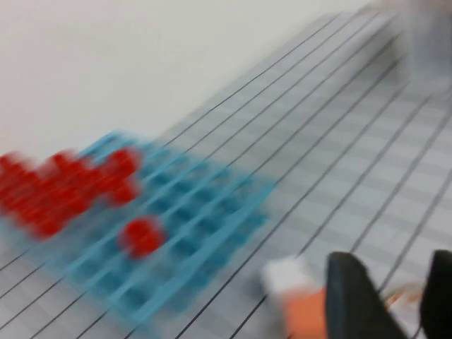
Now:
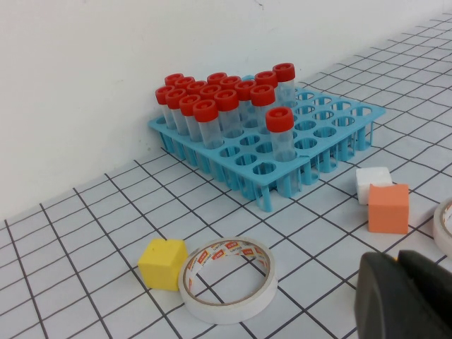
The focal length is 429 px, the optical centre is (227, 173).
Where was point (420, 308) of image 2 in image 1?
on the gripper
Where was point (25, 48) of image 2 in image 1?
out of view
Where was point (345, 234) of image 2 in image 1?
out of view
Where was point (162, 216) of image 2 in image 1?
out of view
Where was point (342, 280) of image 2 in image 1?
out of view
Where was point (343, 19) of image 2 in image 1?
[213, 53]
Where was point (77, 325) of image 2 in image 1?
out of view
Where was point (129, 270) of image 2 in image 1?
out of view
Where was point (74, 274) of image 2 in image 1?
out of view
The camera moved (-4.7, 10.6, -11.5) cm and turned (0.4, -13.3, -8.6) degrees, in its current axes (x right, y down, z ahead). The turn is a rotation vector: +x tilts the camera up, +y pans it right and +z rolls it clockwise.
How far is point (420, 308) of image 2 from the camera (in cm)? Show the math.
In image 1: it moves with the camera, so can't triangulate
Depth by eye ~ 8.2 cm
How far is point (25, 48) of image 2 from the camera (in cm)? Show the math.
In image 1: out of view, so can't triangulate
Depth by eye ~ 51.4 cm
